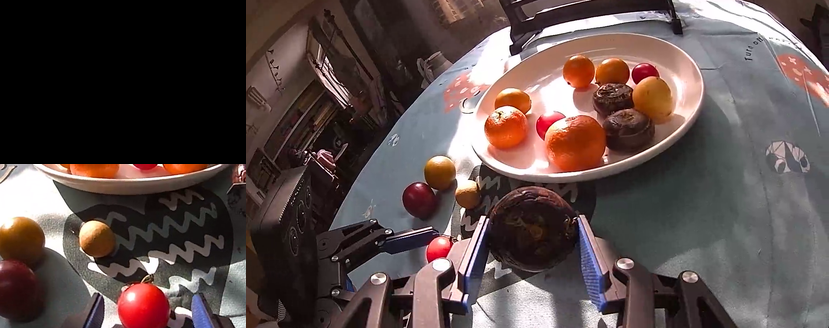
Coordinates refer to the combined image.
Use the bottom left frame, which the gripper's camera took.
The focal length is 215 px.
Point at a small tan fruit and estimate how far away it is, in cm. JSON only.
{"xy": [97, 238], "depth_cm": 14.3}
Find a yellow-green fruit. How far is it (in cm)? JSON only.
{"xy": [20, 240], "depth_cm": 13.0}
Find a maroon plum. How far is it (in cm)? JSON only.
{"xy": [13, 289], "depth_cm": 10.6}
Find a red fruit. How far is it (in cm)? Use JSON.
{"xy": [143, 315], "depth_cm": 10.6}
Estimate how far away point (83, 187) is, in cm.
17.1
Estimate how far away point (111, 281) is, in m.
0.144
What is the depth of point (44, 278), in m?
0.142
